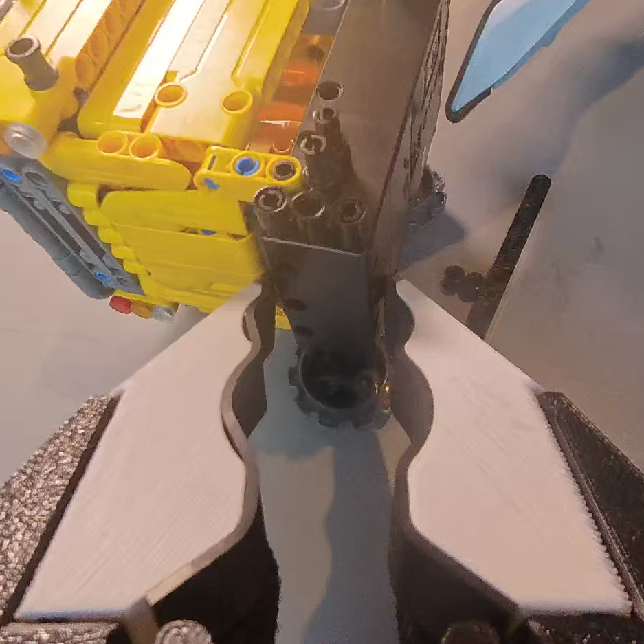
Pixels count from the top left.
Question: farther from camera: the black beam at column 509, row 251 than the surface at column 128, row 140? Answer yes or no.
Answer: Yes

Question: which is deeper the tall black block at column 402, row 80 or the black gear at column 338, row 387
Answer: Between the black gear at column 338, row 387 and the tall black block at column 402, row 80, the one that lies farther from the camera is the black gear.

Question: The surface at column 138, row 149 is how far from the camera?
Answer: The camera is separated from the surface at column 138, row 149 by 12.5 cm.

Question: Looking from the camera, how much further away is the surface at column 198, row 300 than the surface at column 258, row 28?
Answer: Subtracting the depth of the surface at column 258, row 28 from that of the surface at column 198, row 300 gives 2.7 cm.

Question: What's the camera's distance to the surface at column 337, row 315?
Answer: The estimated depth of the surface at column 337, row 315 from the camera is 13.6 cm.

Question: Compute the depth of the surface at column 447, row 378 in camera coordinates.
Answer: The z-distance from the camera to the surface at column 447, row 378 is 9.8 cm.

